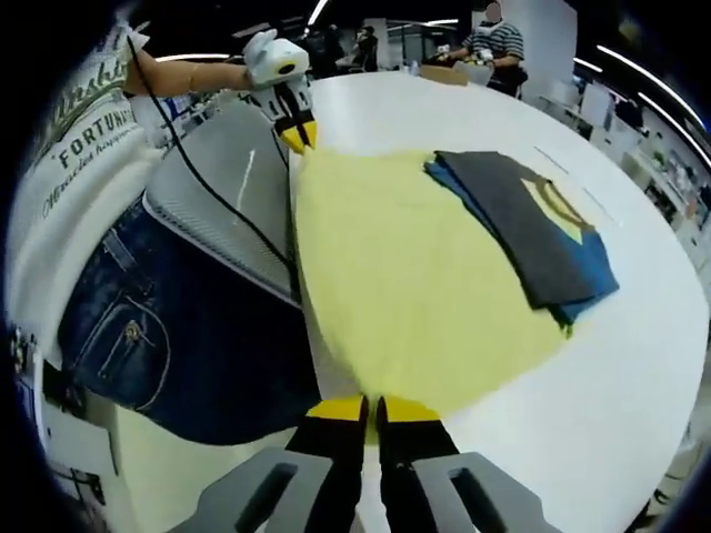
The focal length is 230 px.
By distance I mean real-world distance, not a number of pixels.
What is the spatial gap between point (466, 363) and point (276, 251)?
21.7 centimetres

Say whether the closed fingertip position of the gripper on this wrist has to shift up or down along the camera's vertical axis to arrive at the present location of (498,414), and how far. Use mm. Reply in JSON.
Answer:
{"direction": "down", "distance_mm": 46}

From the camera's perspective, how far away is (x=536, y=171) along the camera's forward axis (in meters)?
0.309

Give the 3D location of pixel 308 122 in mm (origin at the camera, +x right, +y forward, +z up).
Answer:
(-83, 266, 228)

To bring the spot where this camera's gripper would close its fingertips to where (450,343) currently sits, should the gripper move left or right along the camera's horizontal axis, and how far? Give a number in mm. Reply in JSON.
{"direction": "right", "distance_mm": 60}

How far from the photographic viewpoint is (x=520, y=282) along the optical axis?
0.702 ft

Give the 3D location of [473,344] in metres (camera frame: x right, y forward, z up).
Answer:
(0.094, 0.191, -0.053)

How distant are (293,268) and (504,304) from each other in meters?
0.225

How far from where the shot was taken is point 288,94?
24.2 cm

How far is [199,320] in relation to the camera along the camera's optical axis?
0.156 meters

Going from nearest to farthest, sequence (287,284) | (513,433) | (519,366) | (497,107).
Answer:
(513,433)
(519,366)
(287,284)
(497,107)

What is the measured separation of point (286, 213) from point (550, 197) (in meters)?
0.413

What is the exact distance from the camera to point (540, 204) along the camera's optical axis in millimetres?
270

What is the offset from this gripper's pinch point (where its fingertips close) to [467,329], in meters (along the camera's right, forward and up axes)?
(0.079, 0.071, 0.015)

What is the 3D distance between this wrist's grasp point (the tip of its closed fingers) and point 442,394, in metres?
0.068

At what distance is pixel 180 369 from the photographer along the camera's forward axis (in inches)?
5.35

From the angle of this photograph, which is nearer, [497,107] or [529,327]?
[529,327]

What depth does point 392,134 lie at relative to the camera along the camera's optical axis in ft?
1.328

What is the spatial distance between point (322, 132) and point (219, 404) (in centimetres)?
54.5

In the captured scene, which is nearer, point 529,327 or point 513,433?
point 513,433

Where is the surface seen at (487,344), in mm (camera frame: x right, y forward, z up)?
(108, 189, -54)

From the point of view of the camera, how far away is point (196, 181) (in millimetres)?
163

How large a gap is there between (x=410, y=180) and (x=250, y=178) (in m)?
0.222

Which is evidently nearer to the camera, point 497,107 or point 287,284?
point 287,284

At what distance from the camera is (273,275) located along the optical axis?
0.215 m

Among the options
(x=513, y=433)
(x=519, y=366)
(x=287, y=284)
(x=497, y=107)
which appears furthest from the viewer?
(x=497, y=107)

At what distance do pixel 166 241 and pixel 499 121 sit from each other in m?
0.728
